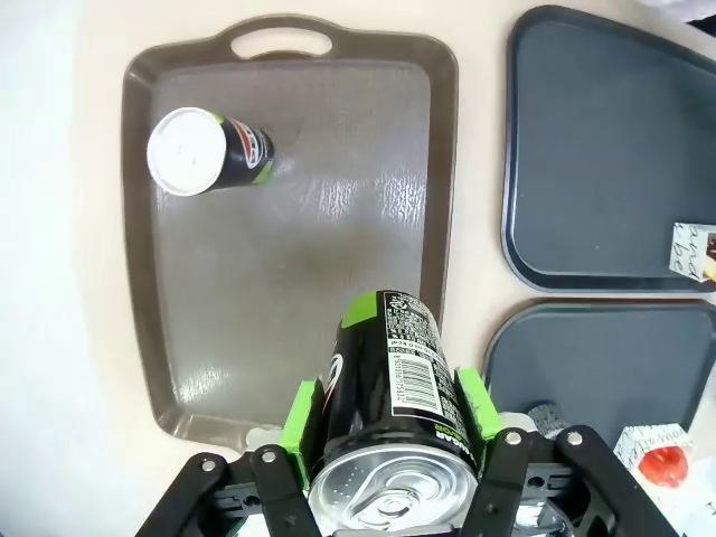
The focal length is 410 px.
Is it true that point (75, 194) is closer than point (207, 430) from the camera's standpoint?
Yes

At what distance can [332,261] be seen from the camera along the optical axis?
351 mm

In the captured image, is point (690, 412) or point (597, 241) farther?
point (690, 412)

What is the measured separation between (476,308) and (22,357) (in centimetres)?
57.4

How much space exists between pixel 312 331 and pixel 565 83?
32.5cm

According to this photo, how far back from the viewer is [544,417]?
0.36 metres

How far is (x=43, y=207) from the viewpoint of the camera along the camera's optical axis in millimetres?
348

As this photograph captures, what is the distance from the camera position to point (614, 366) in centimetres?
37.6

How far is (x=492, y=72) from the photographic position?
0.996 ft

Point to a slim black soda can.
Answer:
[391,358]

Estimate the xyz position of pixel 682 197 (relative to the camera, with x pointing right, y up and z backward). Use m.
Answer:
(0.340, 0.080, -0.321)

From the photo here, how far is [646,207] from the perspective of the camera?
1.074 ft

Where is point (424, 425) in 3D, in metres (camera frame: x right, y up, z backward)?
(0.018, -0.040, -0.102)

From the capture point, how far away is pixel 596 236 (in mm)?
338

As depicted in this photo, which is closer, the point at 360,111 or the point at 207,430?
the point at 360,111

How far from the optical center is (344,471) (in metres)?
0.10

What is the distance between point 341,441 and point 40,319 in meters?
0.48

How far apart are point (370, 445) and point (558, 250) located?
1.029 feet
